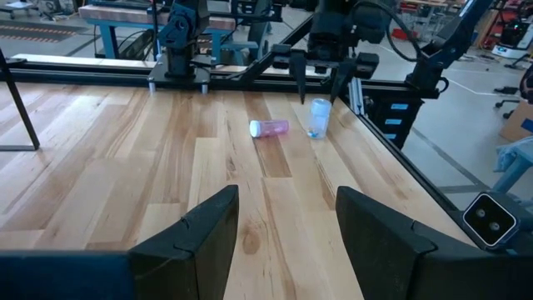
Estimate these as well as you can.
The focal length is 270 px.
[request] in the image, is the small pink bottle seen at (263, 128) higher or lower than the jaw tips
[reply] higher
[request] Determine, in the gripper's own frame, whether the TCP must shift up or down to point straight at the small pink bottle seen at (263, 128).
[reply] down
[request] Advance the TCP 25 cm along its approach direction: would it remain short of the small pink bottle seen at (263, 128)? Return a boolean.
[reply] true
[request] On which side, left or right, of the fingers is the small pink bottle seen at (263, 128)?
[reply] left
